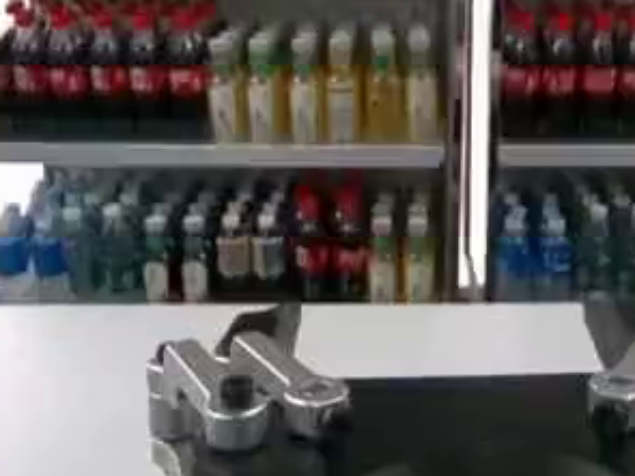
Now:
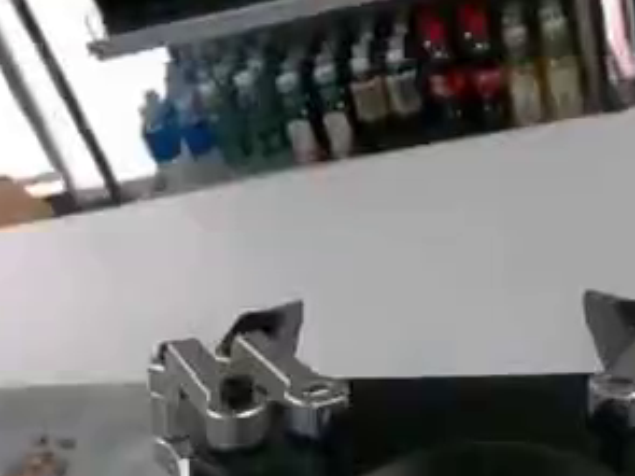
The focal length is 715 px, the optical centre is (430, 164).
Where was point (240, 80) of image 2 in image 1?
[108, 212]
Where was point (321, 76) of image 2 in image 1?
[190, 225]
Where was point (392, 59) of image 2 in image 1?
[264, 222]
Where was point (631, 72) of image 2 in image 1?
[482, 279]
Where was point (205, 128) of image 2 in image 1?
[59, 251]
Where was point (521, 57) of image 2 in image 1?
[384, 245]
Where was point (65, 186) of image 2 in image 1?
out of view
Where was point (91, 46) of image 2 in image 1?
out of view
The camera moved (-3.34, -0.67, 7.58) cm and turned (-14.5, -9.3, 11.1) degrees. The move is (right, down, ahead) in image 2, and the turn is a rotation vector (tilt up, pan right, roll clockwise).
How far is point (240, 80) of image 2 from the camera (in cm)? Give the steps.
Match in image 1: (108, 212)
Lens distortion: small
With the camera's turn undone = (108, 212) rotated by (14.5, 9.3, -11.1) degrees = (235, 80)
Disparity in x = 235 - 240 = -5 px, too small to triangulate
Estimated depth ~ 133.8 cm
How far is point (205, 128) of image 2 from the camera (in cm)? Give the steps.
Match in image 1: (59, 251)
Lens distortion: small
With the camera's turn undone = (59, 251) rotated by (14.5, 9.3, -11.1) degrees = (203, 124)
Disparity in y = 124 - 128 = -4 px, too small to triangulate
Estimated depth ~ 138.3 cm
